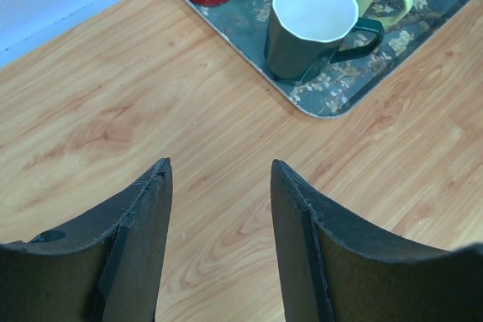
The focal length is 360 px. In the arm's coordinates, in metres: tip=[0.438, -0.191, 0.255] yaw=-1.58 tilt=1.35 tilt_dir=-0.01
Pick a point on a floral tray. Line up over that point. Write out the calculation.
Floral tray: pixel (325, 97)
Spot straight below the gripper: (215, 247)
Gap right in the picture ≈ 0.129 m
Gap up in the picture ≈ 0.174 m
Picture right, in the arm's axes = (cos(yaw), sin(yaw)) = (cos(-1.58), sin(-1.58)) = (-0.009, -1.000)
Picture up, in the arm's axes = (-sin(yaw), cos(yaw)) = (1.000, -0.009)
Move = gap right × picture right + gap up × picture up = 0.129 × (-0.009, -1.000) + 0.174 × (1.000, -0.009) = (0.173, -0.131) m
Target = tip + move = (0.438, -0.191) + (0.173, -0.131) = (0.611, -0.322) m
Length of the move = √(0.173² + (-0.131)²) = 0.217 m
Lined up before moving (within 0.02 m)? 0.217 ≥ 0.02, so no
